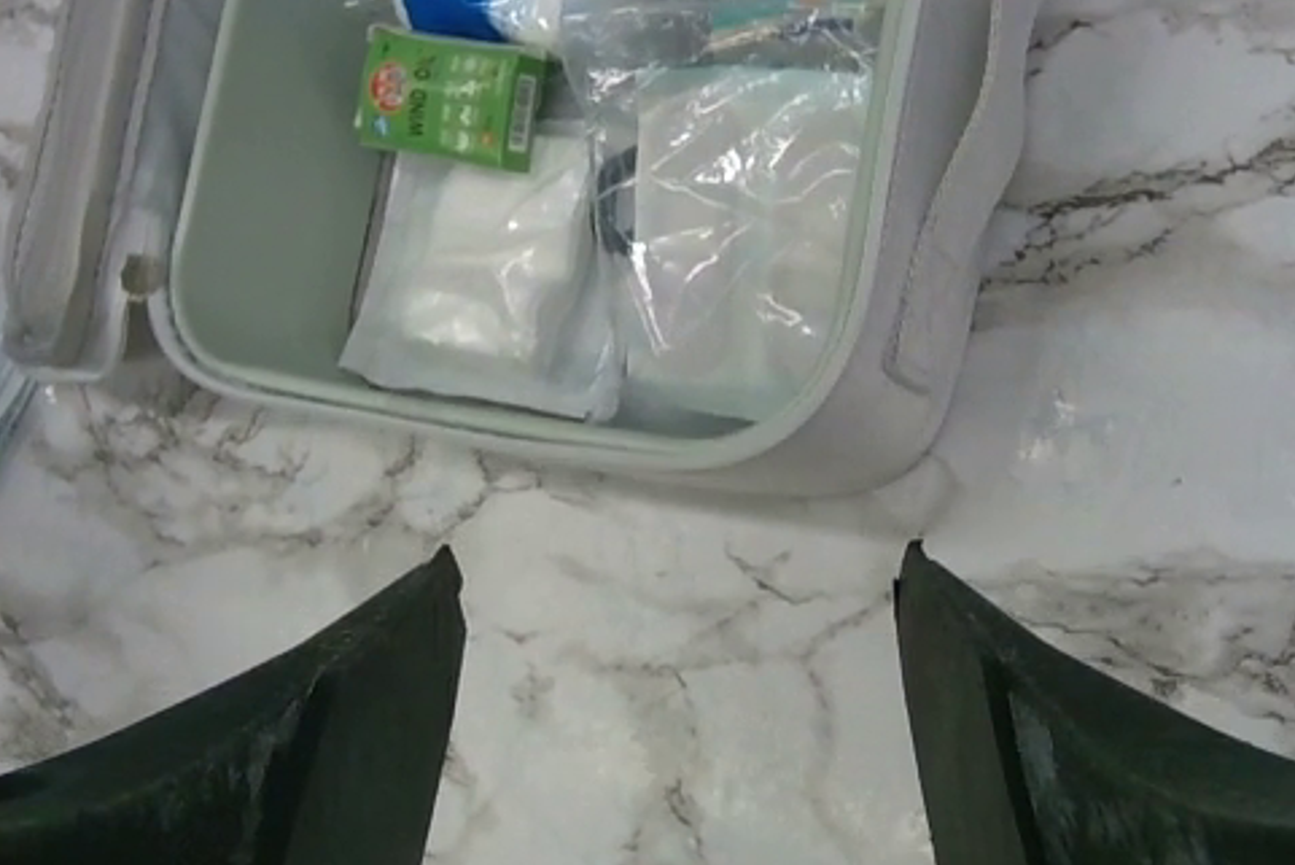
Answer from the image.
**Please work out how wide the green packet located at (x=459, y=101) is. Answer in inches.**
roughly 1.3 in

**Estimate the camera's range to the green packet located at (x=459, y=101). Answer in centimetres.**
roughly 31.9 cm

